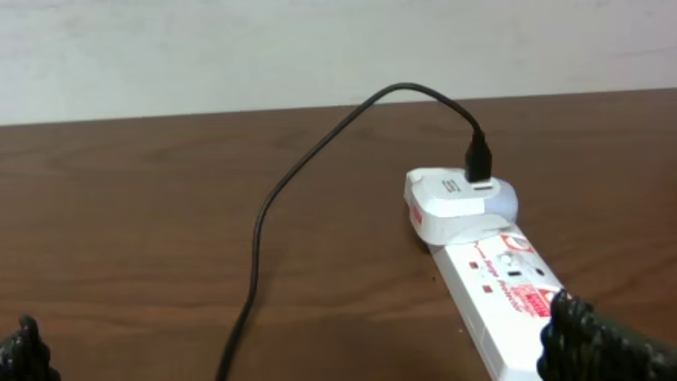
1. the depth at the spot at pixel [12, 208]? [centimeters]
42.1
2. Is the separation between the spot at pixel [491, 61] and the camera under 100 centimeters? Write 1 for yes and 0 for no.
1
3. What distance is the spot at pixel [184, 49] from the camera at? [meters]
0.549
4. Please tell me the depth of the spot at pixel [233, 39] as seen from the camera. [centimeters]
55.1
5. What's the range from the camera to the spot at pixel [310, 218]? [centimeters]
41.8
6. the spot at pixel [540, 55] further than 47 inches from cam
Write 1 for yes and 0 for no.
0
